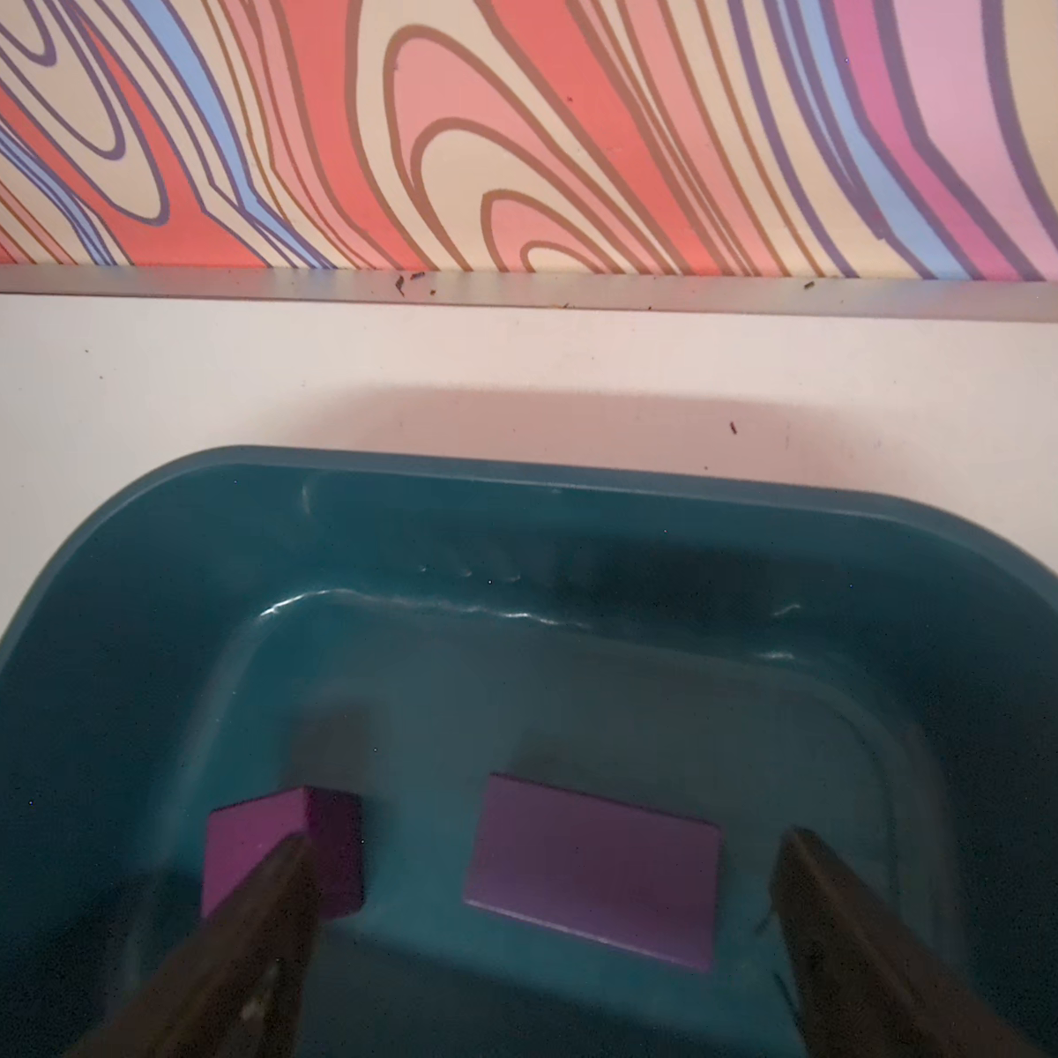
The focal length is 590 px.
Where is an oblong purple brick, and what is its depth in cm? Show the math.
Location: (592, 870)
Edge pixels: (474, 842), (718, 899)
Apparent size = sqrt((718 - 474)^2 + (899 - 842)^2) = 251 px
Physical size ≈ 6.1 cm
Distance = focal length * physical size / apparent size = 590 * 6.1 / 251 = 14.3 cm
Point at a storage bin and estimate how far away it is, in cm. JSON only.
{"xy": [640, 513], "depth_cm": 13.9}
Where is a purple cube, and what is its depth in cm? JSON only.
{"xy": [247, 842], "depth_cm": 15.2}
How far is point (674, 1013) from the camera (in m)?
0.145
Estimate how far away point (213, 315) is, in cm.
29.2
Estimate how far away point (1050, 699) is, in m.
0.112
